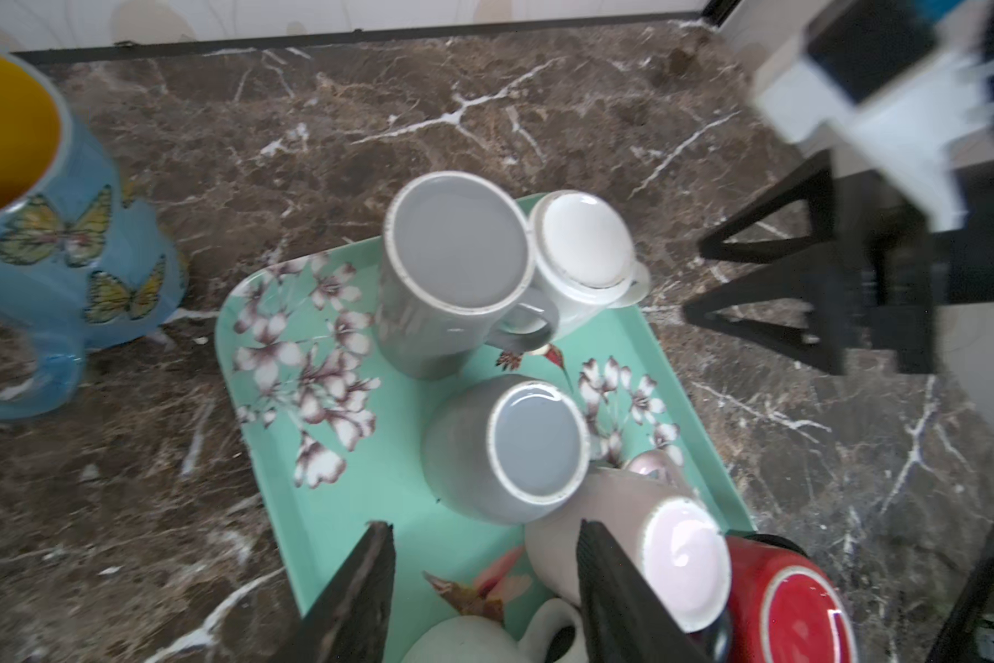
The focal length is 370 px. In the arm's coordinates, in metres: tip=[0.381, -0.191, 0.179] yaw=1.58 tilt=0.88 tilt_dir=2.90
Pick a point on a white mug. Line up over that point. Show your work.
White mug: at (592, 277)
Going straight down, the gripper lands at: (414, 509)
Offset right in the image ≈ 0.095 m
Offset up in the image ≈ 0.130 m
Image right, in the arm's axes = (cos(yaw), sin(yaw)) = (cos(1.58), sin(1.58)) = (-0.009, 1.000)
Image up, in the arm's axes = (-sin(yaw), cos(yaw)) = (-1.000, -0.009)
Move = offset right × image right + offset up × image up = 0.095 × (-0.009, 1.000) + 0.130 × (-1.000, -0.009) = (-0.131, 0.094) m
Target = tip + move = (0.381, -0.191) + (-0.131, 0.094) = (0.250, -0.097) m
Length of the move = √((-0.131)² + 0.094²) = 0.161 m
Already lined up (within 0.02 m)? 0.161 ≥ 0.02, so no
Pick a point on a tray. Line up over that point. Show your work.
Tray: at (353, 454)
Going straight down, the gripper lands at: (414, 509)
Offset right in the image ≈ -0.042 m
Offset up in the image ≈ 0.031 m
Image right, in the arm's axes = (cos(yaw), sin(yaw)) = (cos(1.58), sin(1.58)) = (-0.009, 1.000)
Image up, in the arm's axes = (-sin(yaw), cos(yaw)) = (-1.000, -0.009)
Move = offset right × image right + offset up × image up = -0.042 × (-0.009, 1.000) + 0.031 × (-1.000, -0.009) = (-0.031, -0.042) m
Target = tip + move = (0.381, -0.191) + (-0.031, -0.042) = (0.350, -0.233) m
Length of the move = √((-0.031)² + (-0.042)²) = 0.052 m
Already lined up (within 0.02 m)? 0.052 ≥ 0.02, so no
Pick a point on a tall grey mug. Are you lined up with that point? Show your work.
Tall grey mug: at (459, 242)
Going straight down, the gripper lands at: (414, 509)
Offset right in the image ≈ 0.000 m
Offset up in the image ≈ 0.116 m
Image right, in the arm's axes = (cos(yaw), sin(yaw)) = (cos(1.58), sin(1.58)) = (-0.009, 1.000)
Image up, in the arm's axes = (-sin(yaw), cos(yaw)) = (-1.000, -0.009)
Move = offset right × image right + offset up × image up = 0.000 × (-0.009, 1.000) + 0.116 × (-1.000, -0.009) = (-0.116, -0.001) m
Target = tip + move = (0.381, -0.191) + (-0.116, -0.001) = (0.265, -0.192) m
Length of the move = √((-0.116)² + (-0.001)²) = 0.116 m
Lined up (within 0.02 m)? 0.116 ≥ 0.02, so no
